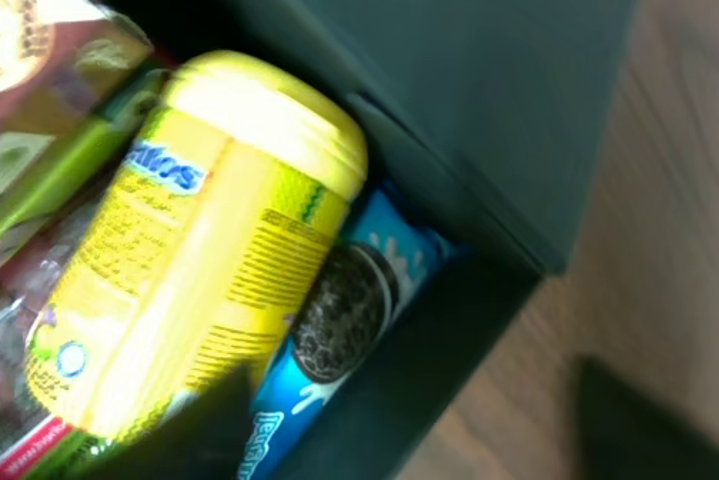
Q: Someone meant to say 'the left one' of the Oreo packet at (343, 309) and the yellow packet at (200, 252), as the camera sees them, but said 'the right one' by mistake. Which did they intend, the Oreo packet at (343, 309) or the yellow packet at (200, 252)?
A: The yellow packet
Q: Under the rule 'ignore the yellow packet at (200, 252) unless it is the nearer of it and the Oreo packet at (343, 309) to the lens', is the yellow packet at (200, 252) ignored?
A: No
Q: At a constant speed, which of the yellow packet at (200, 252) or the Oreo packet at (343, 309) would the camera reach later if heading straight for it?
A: The Oreo packet
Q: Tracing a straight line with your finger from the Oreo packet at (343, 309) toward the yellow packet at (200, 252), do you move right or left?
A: Left
